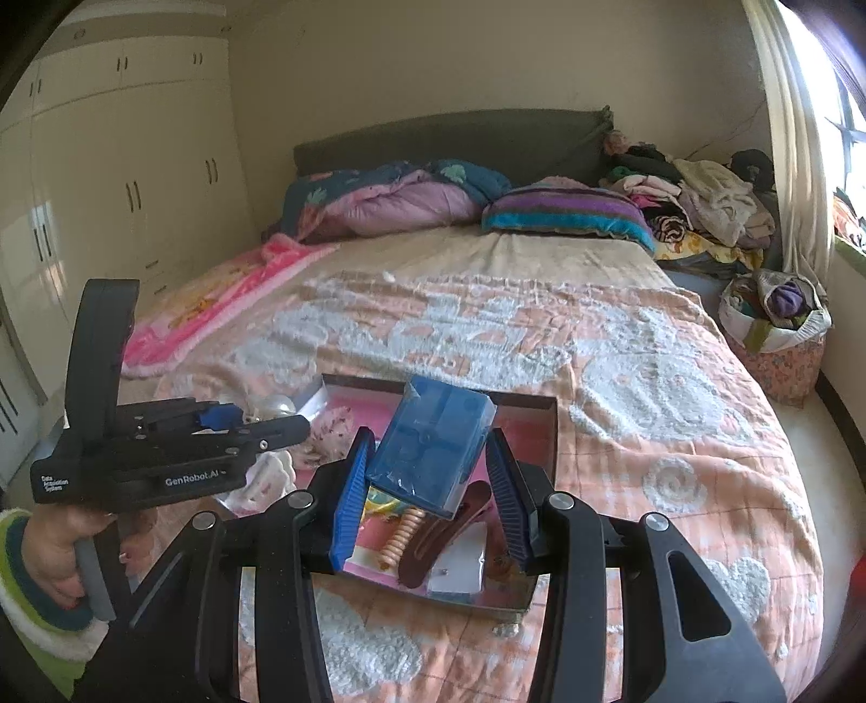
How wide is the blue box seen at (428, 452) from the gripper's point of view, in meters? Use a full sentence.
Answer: The real width of the blue box seen at (428, 452) is roughly 0.034m.
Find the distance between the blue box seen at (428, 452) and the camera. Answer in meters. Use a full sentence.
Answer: The scene depth at the blue box seen at (428, 452) is 0.111m.
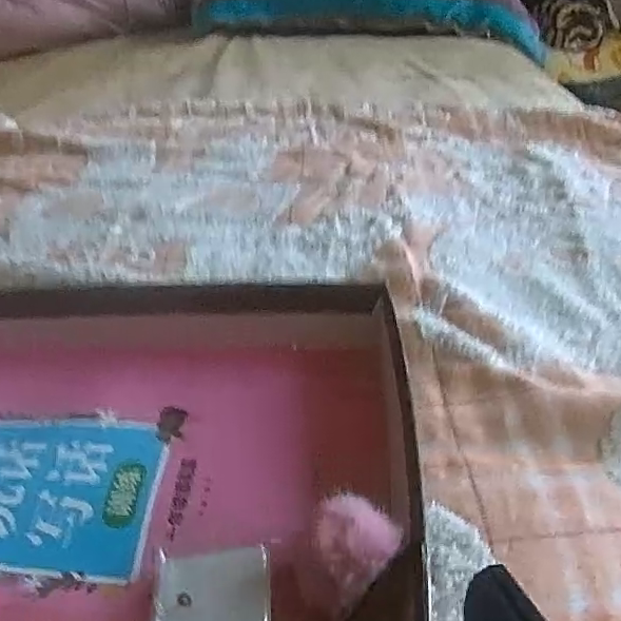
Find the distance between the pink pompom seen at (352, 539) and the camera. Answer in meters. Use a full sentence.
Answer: The scene depth at the pink pompom seen at (352, 539) is 0.192m.
